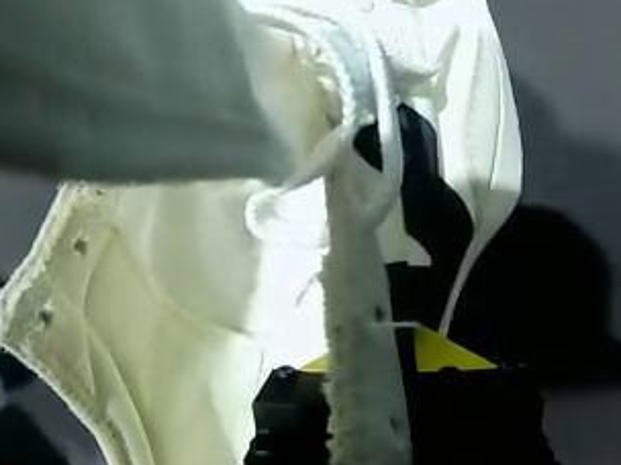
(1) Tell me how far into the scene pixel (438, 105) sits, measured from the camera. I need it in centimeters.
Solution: approx. 15.1 centimeters
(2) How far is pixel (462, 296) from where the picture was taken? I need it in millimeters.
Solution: approx. 172 millimeters
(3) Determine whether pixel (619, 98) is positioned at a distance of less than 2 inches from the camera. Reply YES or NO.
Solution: NO
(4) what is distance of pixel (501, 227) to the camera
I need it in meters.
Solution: approx. 0.165 meters
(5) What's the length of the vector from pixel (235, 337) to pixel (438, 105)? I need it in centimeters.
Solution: approx. 13.4 centimeters
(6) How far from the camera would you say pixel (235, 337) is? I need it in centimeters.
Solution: approx. 19.5 centimeters
